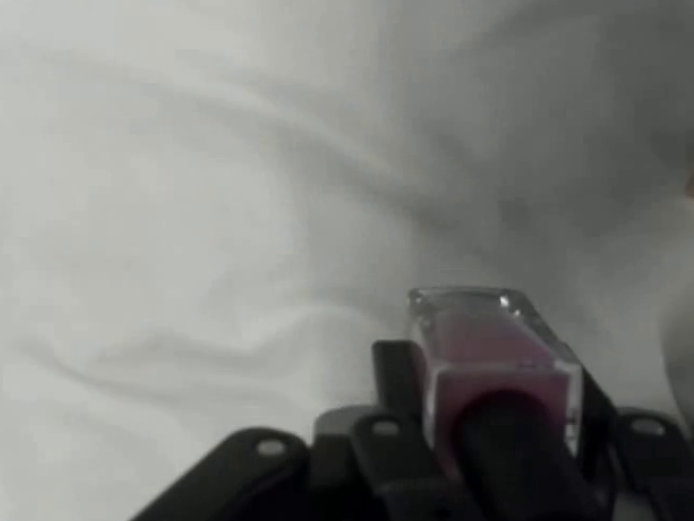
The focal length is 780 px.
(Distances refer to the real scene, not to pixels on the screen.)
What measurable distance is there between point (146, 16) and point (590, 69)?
144 mm

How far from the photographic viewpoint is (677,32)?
9.31 inches

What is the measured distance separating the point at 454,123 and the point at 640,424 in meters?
0.145

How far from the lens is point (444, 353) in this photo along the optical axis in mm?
140

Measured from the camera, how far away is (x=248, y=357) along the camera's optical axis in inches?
11.25

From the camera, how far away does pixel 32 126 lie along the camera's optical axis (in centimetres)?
27.8

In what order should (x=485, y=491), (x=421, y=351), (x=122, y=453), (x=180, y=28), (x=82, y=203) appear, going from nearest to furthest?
(x=485, y=491) → (x=421, y=351) → (x=180, y=28) → (x=82, y=203) → (x=122, y=453)

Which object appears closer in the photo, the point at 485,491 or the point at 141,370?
the point at 485,491

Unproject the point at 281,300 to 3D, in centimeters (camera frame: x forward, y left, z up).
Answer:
(27.8, 2.3, -1.4)

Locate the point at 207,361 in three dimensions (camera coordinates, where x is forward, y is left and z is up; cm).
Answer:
(28.9, 5.2, -3.8)

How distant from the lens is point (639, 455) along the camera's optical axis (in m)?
0.120

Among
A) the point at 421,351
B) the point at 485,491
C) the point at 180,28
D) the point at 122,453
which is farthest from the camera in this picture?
the point at 122,453

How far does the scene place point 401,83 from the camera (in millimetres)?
254

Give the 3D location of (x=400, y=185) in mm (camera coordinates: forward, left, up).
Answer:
(262, -18, 25)

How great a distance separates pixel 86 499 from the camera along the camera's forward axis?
31.5 cm

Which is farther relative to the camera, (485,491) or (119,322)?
(119,322)

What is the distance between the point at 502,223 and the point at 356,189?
50mm

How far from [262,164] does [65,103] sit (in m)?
0.074

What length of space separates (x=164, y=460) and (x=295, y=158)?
5.16 inches

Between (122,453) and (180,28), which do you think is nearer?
(180,28)

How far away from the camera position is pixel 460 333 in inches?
5.83

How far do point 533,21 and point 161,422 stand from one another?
195 millimetres

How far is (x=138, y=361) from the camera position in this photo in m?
0.294
